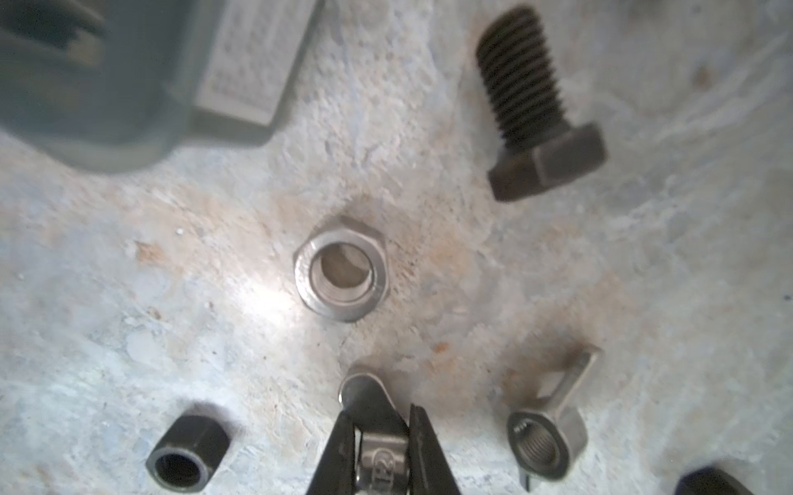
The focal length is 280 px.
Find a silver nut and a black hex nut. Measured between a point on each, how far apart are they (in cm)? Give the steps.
Silver nut: at (340, 260), depth ≈ 8.2 cm
Black hex nut: at (186, 458), depth ≈ 9.6 cm
Offset in the image plane ≈ 8.4 cm
Depth offset = 9.6 − 8.2 = 1.4 cm
Distance = √(offset in the image plane² + depth offset²) = √(8.4² + 1.4²) = 8.5 cm
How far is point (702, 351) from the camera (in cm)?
9.2
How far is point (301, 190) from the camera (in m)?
0.08
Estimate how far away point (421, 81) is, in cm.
6.9
